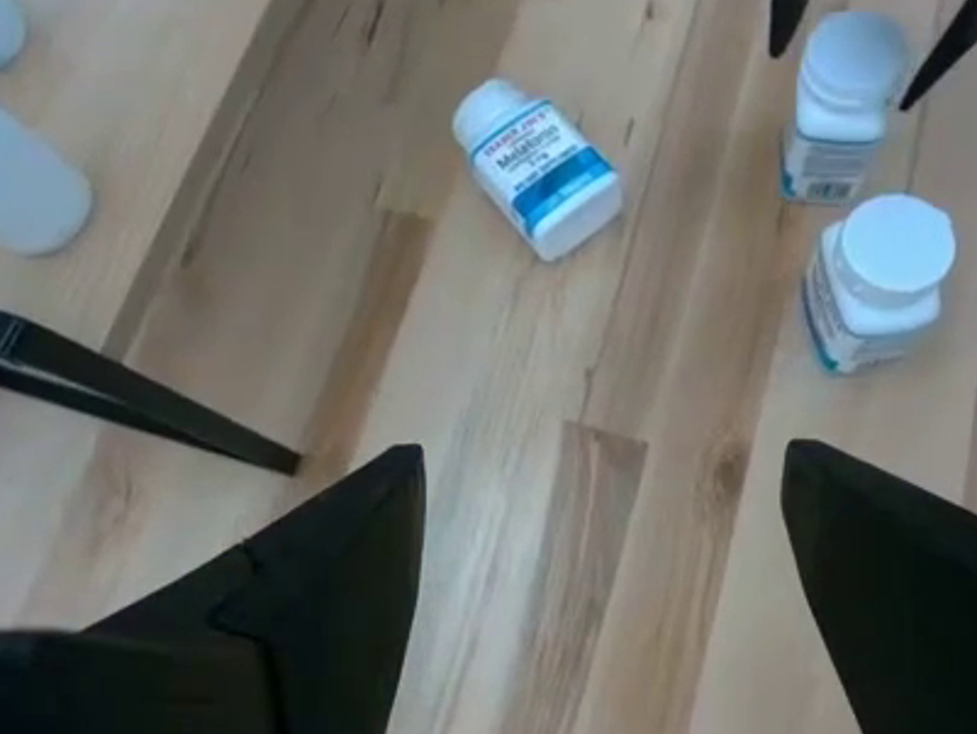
To nest the small pale-capped medicine bottle at (542, 174) onto the white cap at (856, 49), which horizontal direction must the small pale-capped medicine bottle at (542, 174) move as the camera sees it: left or right? Right.
If the white cap at (856, 49) were moved slightly leftward in the frame, would it get farther from the small pale-capped medicine bottle at (542, 174) in the image? No.
When handing tools across in bottom-to-top image order, which of the small pale-capped medicine bottle at (542, 174) or the white cap at (856, 49) passes over last? The white cap.
